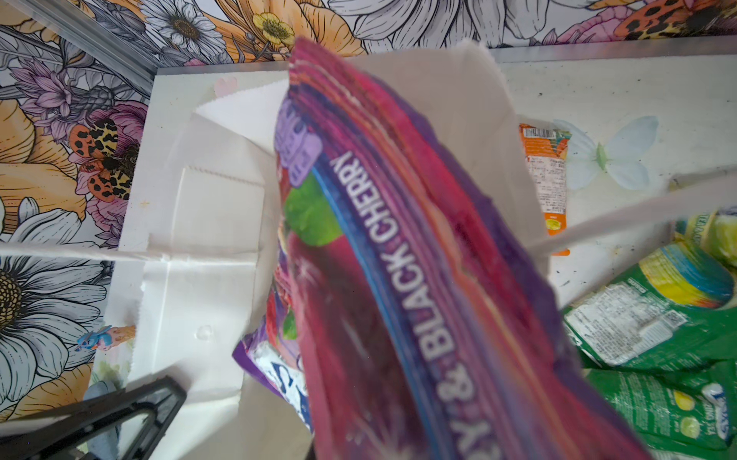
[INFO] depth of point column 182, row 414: 13.6 cm
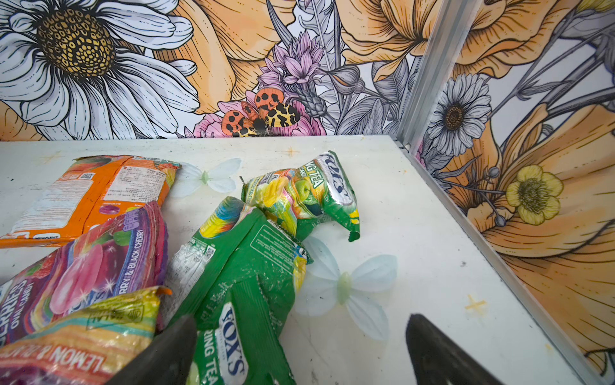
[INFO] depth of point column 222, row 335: 12.5 cm
